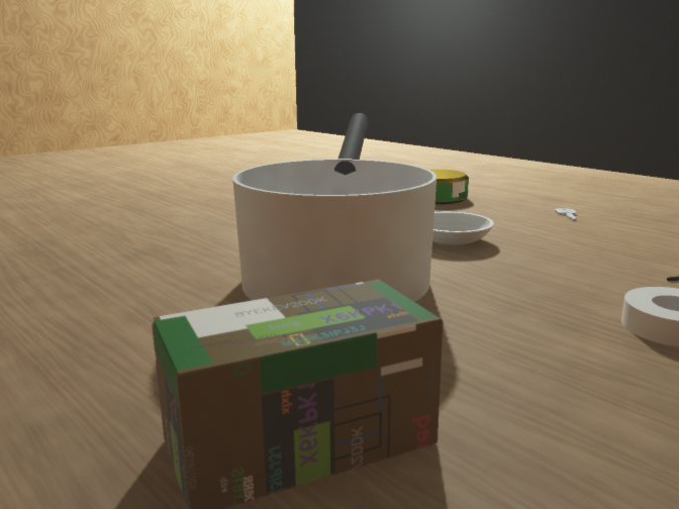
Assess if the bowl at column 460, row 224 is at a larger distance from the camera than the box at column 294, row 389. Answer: yes
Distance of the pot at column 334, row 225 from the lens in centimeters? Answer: 45.4 centimetres
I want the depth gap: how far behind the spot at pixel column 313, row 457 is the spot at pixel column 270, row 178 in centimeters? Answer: 29.5 centimetres
